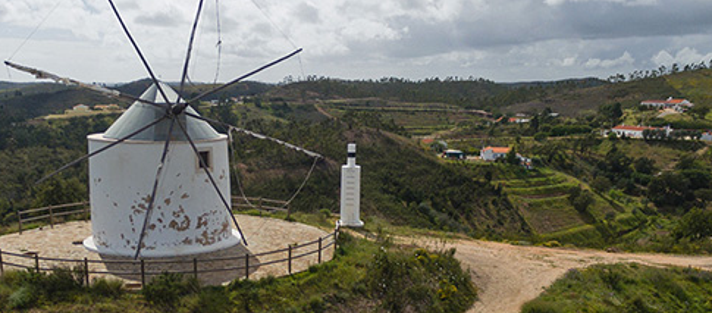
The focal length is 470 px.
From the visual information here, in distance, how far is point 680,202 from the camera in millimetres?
63359

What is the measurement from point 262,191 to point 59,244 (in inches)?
1224

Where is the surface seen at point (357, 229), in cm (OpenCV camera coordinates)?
(3, 337, 2161)

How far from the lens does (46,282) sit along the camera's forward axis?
37.8 feet

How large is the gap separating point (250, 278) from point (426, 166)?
1939 inches

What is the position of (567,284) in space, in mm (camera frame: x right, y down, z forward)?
(7495, 4558, 17296)

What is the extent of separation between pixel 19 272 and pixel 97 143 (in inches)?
176

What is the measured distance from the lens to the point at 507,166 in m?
71.5

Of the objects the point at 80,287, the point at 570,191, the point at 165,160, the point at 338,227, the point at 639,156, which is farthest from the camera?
the point at 639,156

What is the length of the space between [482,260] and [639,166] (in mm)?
66801

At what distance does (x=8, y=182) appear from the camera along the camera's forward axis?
60.1m

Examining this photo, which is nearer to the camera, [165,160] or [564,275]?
[165,160]

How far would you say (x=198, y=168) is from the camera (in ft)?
48.9

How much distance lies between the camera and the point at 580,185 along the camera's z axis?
67.5 meters

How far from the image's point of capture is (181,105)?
1463 cm

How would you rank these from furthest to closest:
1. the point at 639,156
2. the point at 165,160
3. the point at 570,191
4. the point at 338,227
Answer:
the point at 639,156, the point at 570,191, the point at 338,227, the point at 165,160

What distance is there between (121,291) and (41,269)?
2.57m

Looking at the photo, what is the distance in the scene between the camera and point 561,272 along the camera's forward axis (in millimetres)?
18798

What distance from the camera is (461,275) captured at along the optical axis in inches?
651

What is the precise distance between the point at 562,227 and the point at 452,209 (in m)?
14.9

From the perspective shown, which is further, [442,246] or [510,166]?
[510,166]

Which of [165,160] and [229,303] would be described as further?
[165,160]

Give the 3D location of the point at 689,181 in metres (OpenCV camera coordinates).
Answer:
(42.75, 3.23, 63.61)
